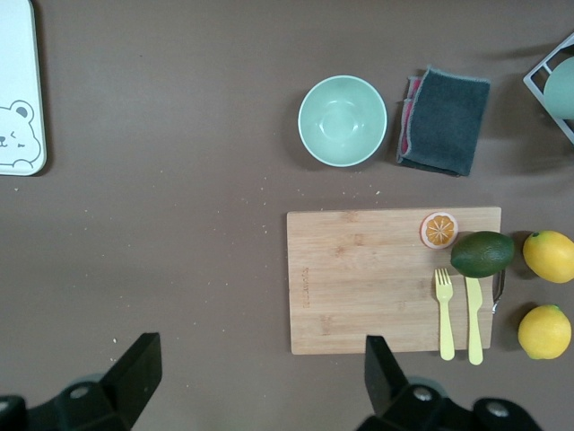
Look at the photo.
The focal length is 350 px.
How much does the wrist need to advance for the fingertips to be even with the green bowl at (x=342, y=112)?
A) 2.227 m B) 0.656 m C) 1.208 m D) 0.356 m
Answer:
D) 0.356 m
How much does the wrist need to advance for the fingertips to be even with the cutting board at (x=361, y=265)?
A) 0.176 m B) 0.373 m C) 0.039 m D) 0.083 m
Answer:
B) 0.373 m
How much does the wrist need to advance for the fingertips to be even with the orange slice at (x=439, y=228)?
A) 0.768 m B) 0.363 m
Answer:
B) 0.363 m
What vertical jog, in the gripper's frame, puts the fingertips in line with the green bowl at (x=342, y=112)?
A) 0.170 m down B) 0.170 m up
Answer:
B) 0.170 m up
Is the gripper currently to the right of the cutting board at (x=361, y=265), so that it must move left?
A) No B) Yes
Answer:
A) No
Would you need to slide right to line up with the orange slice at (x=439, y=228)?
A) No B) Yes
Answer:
B) Yes
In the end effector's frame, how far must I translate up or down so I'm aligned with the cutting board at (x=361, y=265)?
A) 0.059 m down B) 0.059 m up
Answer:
A) 0.059 m down
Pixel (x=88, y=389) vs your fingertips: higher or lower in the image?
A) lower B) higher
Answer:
A) lower
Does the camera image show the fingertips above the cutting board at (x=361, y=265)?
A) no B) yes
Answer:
A) no
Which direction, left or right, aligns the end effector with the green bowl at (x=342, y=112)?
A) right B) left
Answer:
A) right
